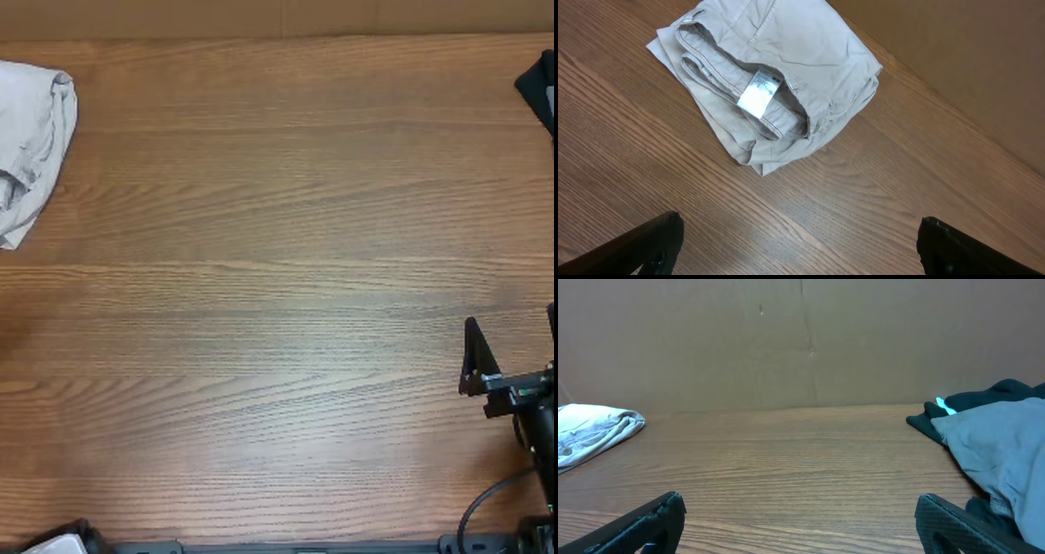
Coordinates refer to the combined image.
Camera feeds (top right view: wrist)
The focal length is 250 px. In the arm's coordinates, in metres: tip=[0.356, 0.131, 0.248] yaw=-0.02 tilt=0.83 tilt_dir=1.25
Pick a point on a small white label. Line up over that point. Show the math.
Small white label: pixel (758, 93)
Going straight down, the gripper lands at: (741, 222)
Offset right in the image ≈ 0.004 m
Offset up in the image ≈ 0.164 m
Image right, in the arm's axes = (cos(yaw), sin(yaw)) = (cos(-0.02), sin(-0.02)) = (1.000, -0.020)
Image up, in the arm's axes = (-sin(yaw), cos(yaw)) = (0.020, 1.000)
Move = offset right · image right + offset up · image up = 0.004 · (1.000, -0.020) + 0.164 · (0.020, 1.000) = (0.007, 0.164) m
Goal = tip + move = (0.356, 0.131) + (0.007, 0.164) = (0.363, 0.295) m
Distance to move = √(0.007² + 0.164²) = 0.164 m
Lined up already (within 0.02 m)? 0.164 ≥ 0.02, so no
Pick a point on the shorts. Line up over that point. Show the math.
Shorts: pixel (801, 54)
Going straight down, the gripper lands at: (741, 222)
Offset right in the image ≈ 0.063 m
Offset up in the image ≈ 0.237 m
Image right, in the arm's axes = (cos(yaw), sin(yaw)) = (cos(-0.02), sin(-0.02)) = (1.000, -0.020)
Image up, in the arm's axes = (-sin(yaw), cos(yaw)) = (0.020, 1.000)
Move = offset right · image right + offset up · image up = 0.063 · (1.000, -0.020) + 0.237 · (0.020, 1.000) = (0.068, 0.236) m
Goal = tip + move = (0.356, 0.131) + (0.068, 0.236) = (0.424, 0.367) m
Distance to move = √(0.068² + 0.236²) = 0.246 m
Lined up already (within 0.02 m)? 0.246 ≥ 0.02, so no
